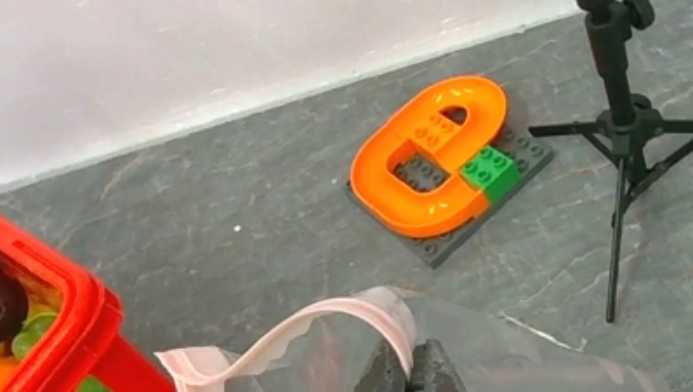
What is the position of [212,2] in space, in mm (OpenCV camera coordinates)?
(-121, -177, 729)

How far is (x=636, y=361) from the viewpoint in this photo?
17.22 inches

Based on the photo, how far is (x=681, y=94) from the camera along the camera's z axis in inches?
21.70

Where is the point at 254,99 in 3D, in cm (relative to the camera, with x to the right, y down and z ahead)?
(-9.1, -9.6, 79.1)

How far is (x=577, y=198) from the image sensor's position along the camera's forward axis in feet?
1.754

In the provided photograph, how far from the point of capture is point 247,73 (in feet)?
2.584

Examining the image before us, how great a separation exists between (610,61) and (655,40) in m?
0.204

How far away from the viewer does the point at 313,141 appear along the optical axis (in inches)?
28.08

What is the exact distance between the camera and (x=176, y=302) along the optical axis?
65.9cm

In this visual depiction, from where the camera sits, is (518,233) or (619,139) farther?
(518,233)

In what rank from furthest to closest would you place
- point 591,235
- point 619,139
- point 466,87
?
point 466,87 → point 591,235 → point 619,139

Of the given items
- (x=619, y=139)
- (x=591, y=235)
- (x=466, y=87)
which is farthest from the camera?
(x=466, y=87)

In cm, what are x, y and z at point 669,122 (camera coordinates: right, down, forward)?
(20.8, -4.7, 46.9)

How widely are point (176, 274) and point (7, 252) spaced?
1.068 ft

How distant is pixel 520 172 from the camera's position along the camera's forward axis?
21.96 inches

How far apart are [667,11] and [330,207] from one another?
0.323m

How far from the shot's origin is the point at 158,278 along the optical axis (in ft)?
2.259

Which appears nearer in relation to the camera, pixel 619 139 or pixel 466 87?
pixel 619 139

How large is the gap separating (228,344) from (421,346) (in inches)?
19.15

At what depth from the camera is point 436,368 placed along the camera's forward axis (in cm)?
12.0

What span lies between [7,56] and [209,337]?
390 millimetres

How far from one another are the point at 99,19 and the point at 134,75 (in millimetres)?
67
